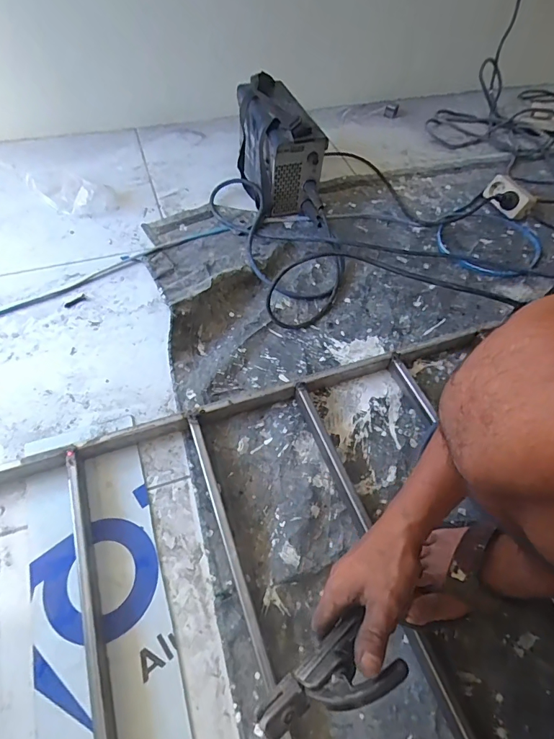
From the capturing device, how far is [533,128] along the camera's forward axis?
1160mm

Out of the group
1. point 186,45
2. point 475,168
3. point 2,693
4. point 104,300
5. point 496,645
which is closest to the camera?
point 2,693

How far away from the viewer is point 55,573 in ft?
1.71

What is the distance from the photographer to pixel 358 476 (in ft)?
1.99

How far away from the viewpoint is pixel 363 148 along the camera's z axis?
108.2cm

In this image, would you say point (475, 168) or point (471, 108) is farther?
point (471, 108)

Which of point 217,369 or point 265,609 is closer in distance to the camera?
point 265,609

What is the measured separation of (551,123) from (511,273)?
2.258 ft

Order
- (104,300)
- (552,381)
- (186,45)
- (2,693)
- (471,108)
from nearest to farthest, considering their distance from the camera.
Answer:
(552,381) < (2,693) < (104,300) < (186,45) < (471,108)

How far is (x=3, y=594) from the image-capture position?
1.656ft

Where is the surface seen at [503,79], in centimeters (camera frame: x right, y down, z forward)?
(69.6, -89.0, 124.5)

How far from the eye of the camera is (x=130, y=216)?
0.90 metres

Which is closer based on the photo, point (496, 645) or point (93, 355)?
point (496, 645)

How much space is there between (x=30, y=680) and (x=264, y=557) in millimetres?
290

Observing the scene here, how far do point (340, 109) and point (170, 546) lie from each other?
1.24 meters

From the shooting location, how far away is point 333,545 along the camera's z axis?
555mm

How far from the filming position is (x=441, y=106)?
1.20 m

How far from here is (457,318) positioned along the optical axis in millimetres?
790

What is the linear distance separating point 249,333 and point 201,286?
4.83 inches

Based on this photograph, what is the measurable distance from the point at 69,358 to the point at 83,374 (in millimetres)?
45

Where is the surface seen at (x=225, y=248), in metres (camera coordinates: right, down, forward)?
(-0.110, -0.258, 0.862)

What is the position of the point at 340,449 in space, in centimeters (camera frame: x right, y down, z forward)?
(9.8, 12.3, 63.1)

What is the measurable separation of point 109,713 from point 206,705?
0.10 metres
